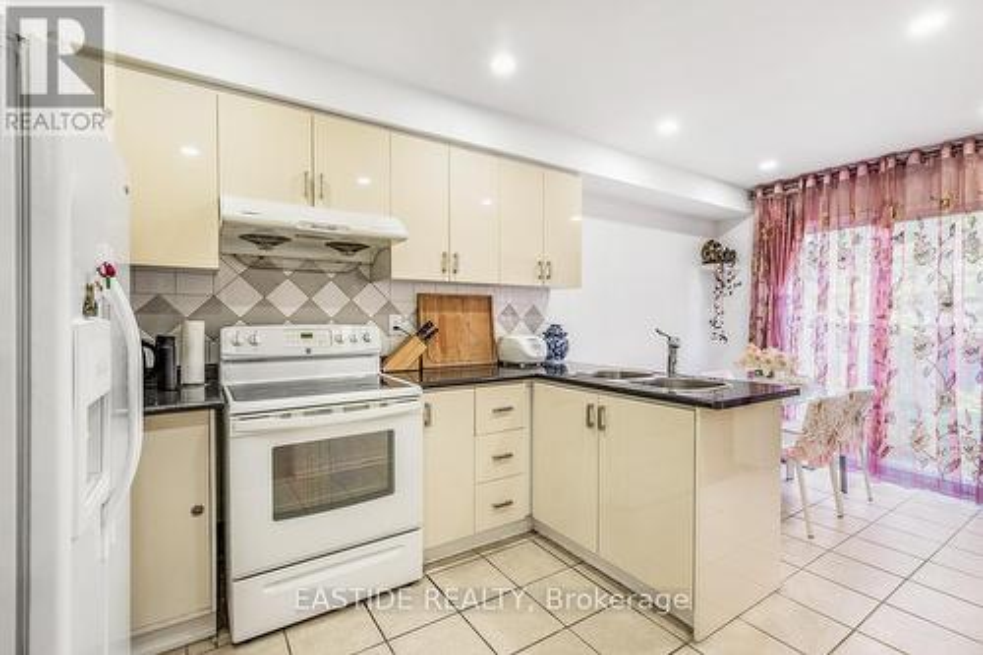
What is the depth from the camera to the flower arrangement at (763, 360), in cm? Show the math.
Opposite edges: (739, 357), (795, 367)
Actual size parallel to the image plane: about 36.8 cm
Size in the image = sqrt((795 - 739)^2 + (367 - 357)^2) = 57 px
Focal length: about 460 px
Distance from the camera = focal length * actual size / size in the image = 460 * 36.8 / 57 = 297.0 cm
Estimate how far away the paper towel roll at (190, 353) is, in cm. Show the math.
Opposite edges: (192, 320), (192, 385)
Actual size parallel to the image plane: about 28.0 cm
Size in the image = 385 - 320 = 65 px
Distance from the camera = focal length * actual size / size in the image = 460 * 28.0 / 65 = 198.2 cm
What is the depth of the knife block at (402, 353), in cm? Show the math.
Opposite edges: (385, 372), (420, 338)
Actual size parallel to the image plane: about 27.6 cm
Size in the image = sqrt((420 - 385)^2 + (372 - 338)^2) = 49 px
Distance from the camera = focal length * actual size / size in the image = 460 * 27.6 / 49 = 259.1 cm
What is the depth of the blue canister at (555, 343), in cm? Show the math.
Opposite edges: (553, 322), (559, 363)
Actual size parallel to the image plane: about 28.5 cm
Size in the image = sqrt((559 - 553)^2 + (363 - 322)^2) = 41 px
Distance from the camera = focal length * actual size / size in the image = 460 * 28.5 / 41 = 319.8 cm
